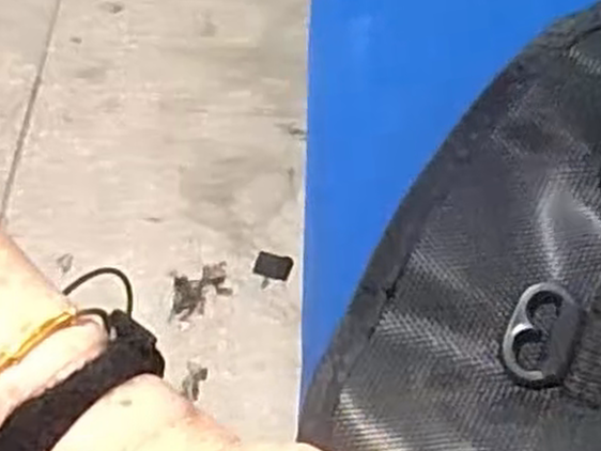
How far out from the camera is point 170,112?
1288 millimetres

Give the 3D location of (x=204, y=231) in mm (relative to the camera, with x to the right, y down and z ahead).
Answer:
(-132, 7, 1200)

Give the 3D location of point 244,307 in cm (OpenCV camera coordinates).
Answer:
(-7.3, 10.8, 114.7)

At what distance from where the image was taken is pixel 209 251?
118.8 centimetres

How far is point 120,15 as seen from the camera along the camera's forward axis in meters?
1.39

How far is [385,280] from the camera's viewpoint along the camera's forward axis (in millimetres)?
340

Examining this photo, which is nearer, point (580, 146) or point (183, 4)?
point (580, 146)

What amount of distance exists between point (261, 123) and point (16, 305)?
0.95 metres

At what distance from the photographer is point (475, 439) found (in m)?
0.31

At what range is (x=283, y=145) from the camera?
48.78 inches

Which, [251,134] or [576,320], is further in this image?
[251,134]

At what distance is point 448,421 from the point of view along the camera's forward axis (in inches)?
12.43

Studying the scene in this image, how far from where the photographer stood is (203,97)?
1.29m

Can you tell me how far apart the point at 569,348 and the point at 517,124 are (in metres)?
0.09

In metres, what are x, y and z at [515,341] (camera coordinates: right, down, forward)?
(0.084, 0.045, 0.322)

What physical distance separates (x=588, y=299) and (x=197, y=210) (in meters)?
0.93

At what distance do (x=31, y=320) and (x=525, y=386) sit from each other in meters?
0.19

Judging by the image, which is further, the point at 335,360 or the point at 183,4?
the point at 183,4

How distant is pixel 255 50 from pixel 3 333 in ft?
3.42

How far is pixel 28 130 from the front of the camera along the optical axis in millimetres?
1325
